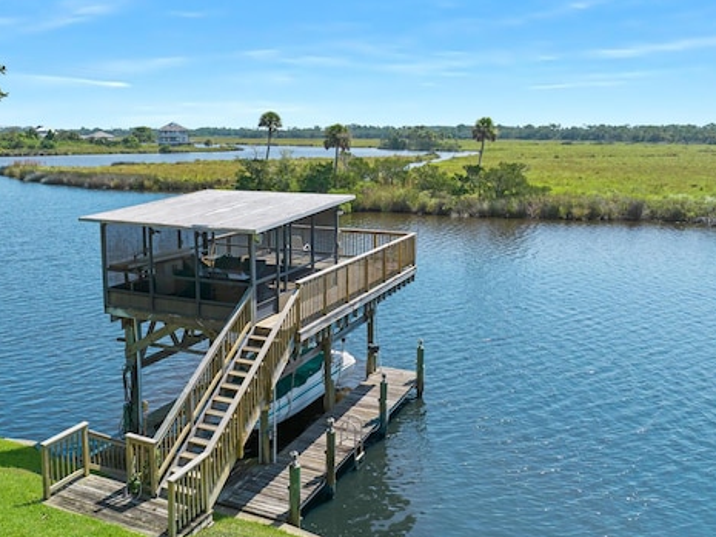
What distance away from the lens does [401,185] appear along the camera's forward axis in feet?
246

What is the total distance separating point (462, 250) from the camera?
1964 inches

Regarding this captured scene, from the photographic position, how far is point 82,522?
12149 millimetres

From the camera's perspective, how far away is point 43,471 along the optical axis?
12810 mm

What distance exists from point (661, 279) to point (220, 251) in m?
28.5

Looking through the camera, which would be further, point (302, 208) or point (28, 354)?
point (28, 354)

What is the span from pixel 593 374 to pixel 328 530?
44.9 ft

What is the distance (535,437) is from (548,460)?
4.53 ft

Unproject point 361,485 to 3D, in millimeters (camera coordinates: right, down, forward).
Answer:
(61, 5455, 18103)

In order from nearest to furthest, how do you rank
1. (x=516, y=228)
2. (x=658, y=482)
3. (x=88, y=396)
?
(x=658, y=482)
(x=88, y=396)
(x=516, y=228)

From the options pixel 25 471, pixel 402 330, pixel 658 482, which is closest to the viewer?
pixel 25 471

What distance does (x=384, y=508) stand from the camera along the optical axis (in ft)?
55.9

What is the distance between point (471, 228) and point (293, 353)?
1760 inches

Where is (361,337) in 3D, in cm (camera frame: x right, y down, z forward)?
(11, 291, 3009)

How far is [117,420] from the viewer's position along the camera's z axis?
20.7 m

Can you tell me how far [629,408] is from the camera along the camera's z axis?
23.1m

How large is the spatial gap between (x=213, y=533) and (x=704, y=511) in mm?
11612

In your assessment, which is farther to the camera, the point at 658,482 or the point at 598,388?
the point at 598,388

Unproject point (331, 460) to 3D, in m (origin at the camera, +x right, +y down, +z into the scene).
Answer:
(-0.64, 4.56, 17.01)

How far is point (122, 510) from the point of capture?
12.7 meters

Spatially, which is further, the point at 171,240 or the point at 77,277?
the point at 77,277

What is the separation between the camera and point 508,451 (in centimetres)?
2004

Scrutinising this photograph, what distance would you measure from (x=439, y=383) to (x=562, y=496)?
770cm
